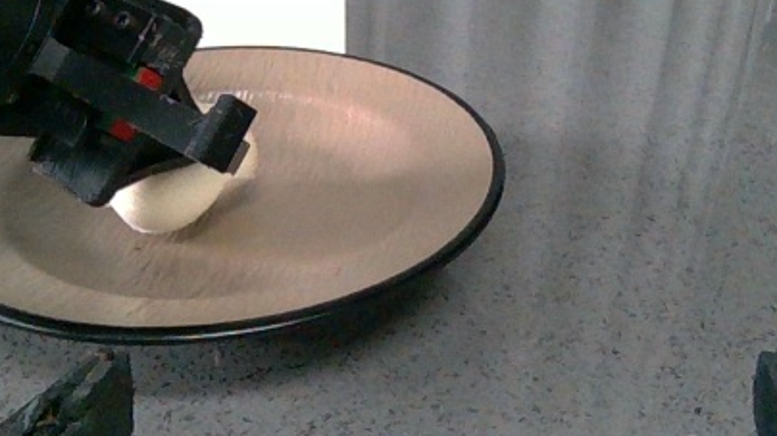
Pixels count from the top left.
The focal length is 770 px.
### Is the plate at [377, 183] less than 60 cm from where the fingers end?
Yes.

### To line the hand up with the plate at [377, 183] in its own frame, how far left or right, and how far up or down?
Left: 0.3 cm and down: 8.8 cm.

